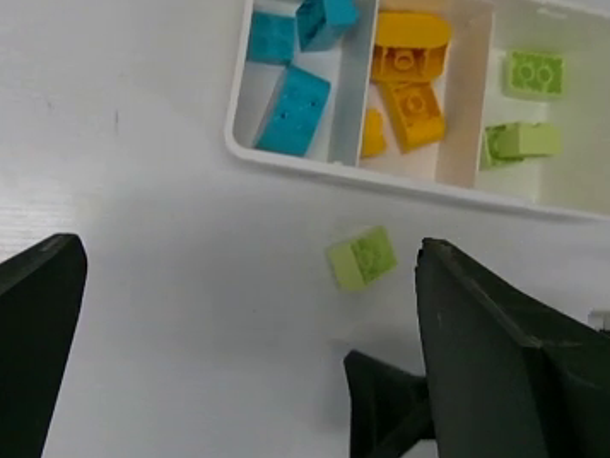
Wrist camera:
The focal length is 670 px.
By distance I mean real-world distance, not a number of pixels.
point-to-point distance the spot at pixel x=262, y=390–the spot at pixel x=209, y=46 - 25 centimetres
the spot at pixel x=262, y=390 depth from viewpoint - 48 centimetres
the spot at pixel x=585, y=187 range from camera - 50 centimetres
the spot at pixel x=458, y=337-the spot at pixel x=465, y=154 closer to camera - the spot at pixel x=458, y=337
